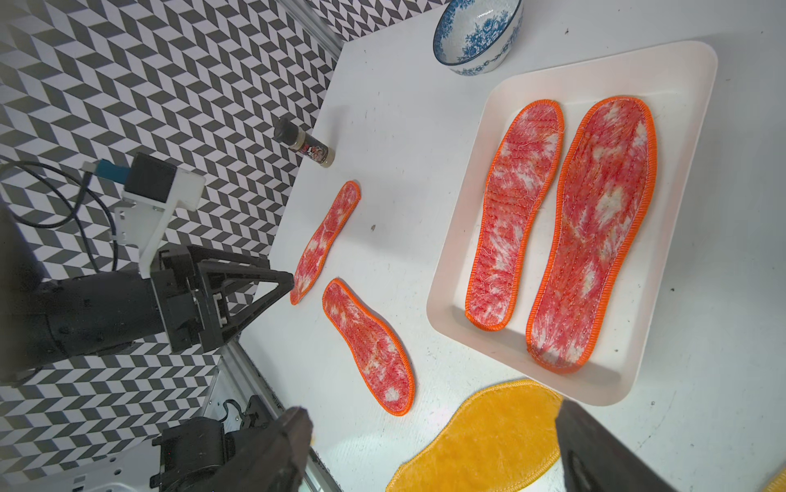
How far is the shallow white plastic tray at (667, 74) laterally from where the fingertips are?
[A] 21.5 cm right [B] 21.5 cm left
[A] 21.5 cm right

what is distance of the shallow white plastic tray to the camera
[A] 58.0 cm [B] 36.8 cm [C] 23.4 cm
[C] 23.4 cm

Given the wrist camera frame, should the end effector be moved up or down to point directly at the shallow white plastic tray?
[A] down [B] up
[B] up

